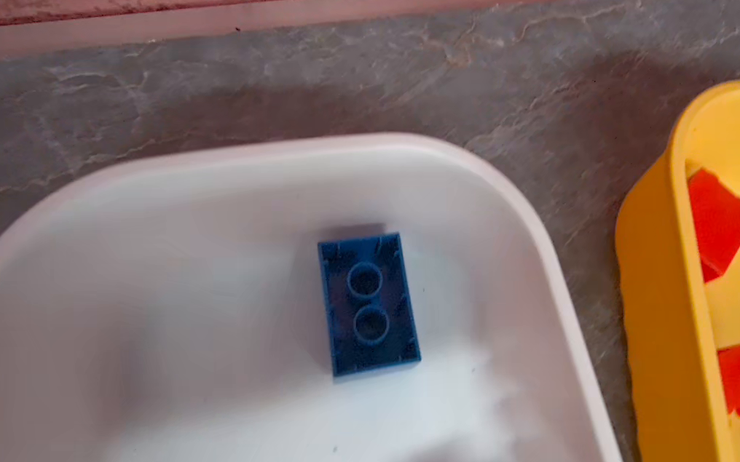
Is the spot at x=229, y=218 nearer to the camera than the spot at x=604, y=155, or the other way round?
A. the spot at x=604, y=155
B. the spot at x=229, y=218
B

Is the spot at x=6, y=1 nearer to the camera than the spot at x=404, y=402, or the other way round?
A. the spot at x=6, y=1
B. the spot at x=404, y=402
B

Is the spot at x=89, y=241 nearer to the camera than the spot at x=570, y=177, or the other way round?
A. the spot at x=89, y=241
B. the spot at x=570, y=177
A

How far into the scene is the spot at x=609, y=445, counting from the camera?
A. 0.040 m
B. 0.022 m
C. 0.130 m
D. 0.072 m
C

